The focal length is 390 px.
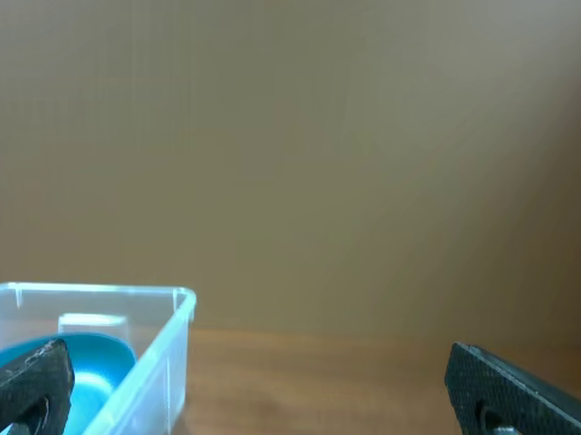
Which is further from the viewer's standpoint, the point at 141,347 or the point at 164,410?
the point at 141,347

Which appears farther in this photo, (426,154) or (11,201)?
(11,201)

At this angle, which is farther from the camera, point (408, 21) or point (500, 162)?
point (500, 162)

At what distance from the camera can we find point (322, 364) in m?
0.567

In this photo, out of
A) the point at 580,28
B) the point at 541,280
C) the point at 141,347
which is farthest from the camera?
the point at 541,280

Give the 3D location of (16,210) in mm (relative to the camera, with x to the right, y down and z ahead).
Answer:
(-463, -11, 635)

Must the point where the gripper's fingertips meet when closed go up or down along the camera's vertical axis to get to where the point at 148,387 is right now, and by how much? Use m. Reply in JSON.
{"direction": "down", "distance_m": 0.113}

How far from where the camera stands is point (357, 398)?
19.34 inches

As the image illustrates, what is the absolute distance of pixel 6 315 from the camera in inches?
18.86

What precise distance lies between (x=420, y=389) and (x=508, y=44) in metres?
0.471

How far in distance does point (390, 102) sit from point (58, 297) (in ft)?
1.697

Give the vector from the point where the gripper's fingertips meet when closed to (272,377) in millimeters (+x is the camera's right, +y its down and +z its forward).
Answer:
(-19, 182, 436)

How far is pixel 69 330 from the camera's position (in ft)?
1.562

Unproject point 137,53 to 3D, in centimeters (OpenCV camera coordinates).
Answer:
(-22.5, -24.1, 56.2)

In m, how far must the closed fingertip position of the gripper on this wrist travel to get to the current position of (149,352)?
0.280

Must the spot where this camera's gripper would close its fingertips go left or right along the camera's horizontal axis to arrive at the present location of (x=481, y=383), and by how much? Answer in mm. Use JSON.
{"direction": "right", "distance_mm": 45}

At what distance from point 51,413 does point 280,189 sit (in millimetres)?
528

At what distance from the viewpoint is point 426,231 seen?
1.986 feet

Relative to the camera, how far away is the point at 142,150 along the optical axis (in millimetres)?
598

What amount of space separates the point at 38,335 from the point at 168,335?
0.242 meters

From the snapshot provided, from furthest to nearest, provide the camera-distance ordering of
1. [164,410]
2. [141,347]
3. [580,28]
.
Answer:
[580,28]
[141,347]
[164,410]

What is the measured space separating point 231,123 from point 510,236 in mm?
448

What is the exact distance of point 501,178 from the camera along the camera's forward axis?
0.581 meters

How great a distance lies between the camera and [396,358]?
1.925 feet

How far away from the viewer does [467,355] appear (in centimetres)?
9.0

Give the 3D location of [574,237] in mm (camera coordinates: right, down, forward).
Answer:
(417, 29, 595)

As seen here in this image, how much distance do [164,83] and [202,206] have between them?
0.192m
